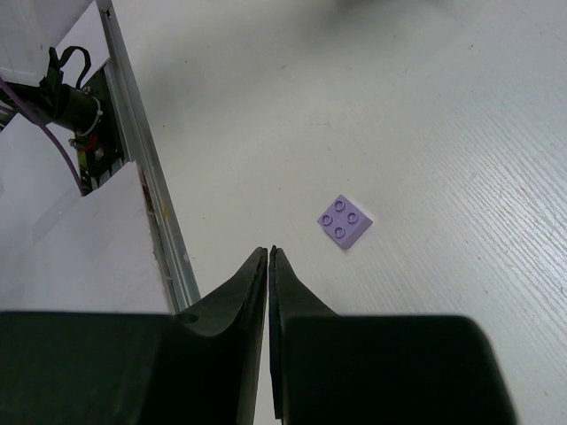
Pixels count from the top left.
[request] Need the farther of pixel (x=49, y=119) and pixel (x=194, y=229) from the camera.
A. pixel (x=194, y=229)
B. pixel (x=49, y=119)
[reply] B. pixel (x=49, y=119)
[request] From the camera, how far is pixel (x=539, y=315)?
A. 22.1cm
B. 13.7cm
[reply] A. 22.1cm
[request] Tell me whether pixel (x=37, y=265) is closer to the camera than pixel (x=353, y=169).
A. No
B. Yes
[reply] A. No
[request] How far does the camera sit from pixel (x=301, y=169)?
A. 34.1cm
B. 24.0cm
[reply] A. 34.1cm
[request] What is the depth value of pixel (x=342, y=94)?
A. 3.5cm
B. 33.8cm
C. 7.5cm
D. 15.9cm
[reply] B. 33.8cm
